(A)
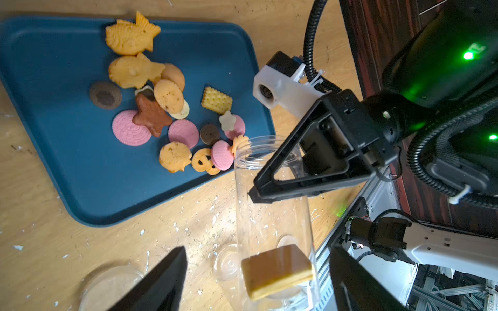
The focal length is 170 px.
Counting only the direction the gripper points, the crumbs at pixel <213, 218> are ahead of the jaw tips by 15.7 centimeters.
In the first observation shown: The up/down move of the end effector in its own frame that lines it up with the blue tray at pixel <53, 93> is 6.0 centimeters up.
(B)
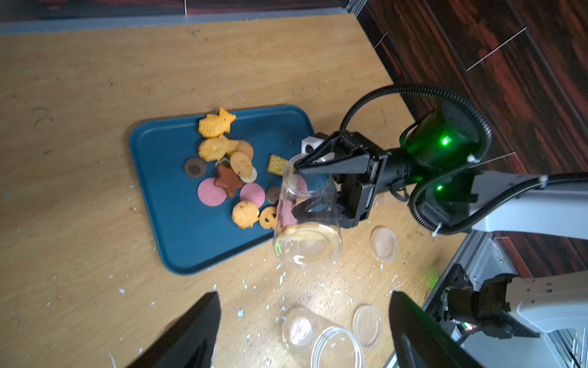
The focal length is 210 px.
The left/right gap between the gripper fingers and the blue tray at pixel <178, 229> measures 17.6 centimeters to the left.
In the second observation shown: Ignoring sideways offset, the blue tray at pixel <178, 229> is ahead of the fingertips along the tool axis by 17.4 centimeters.
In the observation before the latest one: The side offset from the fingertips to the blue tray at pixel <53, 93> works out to 22.1 centimeters to the left.
